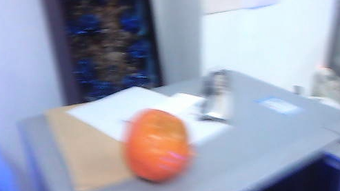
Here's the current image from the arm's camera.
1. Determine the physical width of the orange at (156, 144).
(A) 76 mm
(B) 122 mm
A
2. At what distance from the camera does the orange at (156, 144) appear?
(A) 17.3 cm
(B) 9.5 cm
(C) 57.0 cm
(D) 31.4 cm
D
